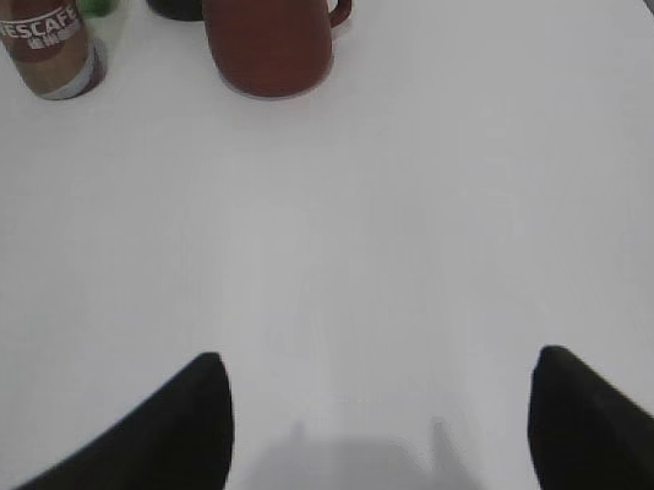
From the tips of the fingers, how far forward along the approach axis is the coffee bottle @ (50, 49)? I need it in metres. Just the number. 0.259
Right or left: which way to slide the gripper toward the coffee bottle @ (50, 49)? left
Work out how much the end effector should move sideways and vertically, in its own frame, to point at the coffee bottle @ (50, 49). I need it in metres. left by 0.178 / up by 0.047
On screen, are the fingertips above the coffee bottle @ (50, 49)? no
